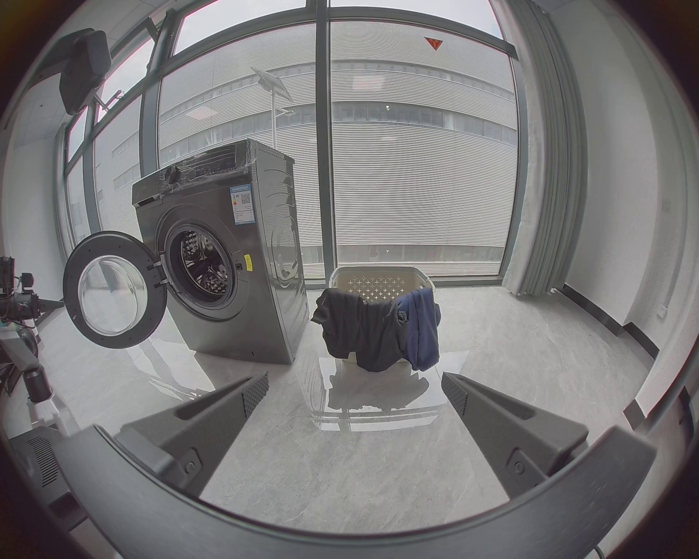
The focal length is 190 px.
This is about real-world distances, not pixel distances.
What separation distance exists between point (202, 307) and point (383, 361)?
718 millimetres

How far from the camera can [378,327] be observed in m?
0.610

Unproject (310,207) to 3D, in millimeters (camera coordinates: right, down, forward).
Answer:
(-252, -464, 1185)

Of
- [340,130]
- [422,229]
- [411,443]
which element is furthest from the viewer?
[422,229]

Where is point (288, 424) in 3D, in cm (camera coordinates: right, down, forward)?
(-20.2, 48.4, 52.0)

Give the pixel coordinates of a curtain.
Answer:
(541, 159)

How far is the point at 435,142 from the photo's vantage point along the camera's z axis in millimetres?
1017

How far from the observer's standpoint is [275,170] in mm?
577

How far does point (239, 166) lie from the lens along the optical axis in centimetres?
41.0

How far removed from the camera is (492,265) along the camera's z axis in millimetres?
1391

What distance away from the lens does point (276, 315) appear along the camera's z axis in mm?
624

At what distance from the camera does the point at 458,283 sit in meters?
1.364

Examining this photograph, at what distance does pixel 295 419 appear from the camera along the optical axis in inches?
21.22

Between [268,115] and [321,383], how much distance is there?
1.515 m

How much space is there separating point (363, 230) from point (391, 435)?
1147 mm

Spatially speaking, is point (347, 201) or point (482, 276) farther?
point (482, 276)

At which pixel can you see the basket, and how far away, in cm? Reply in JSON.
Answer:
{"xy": [378, 280], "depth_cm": 84.8}

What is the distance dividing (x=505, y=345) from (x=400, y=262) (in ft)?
2.864

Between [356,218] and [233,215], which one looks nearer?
[233,215]
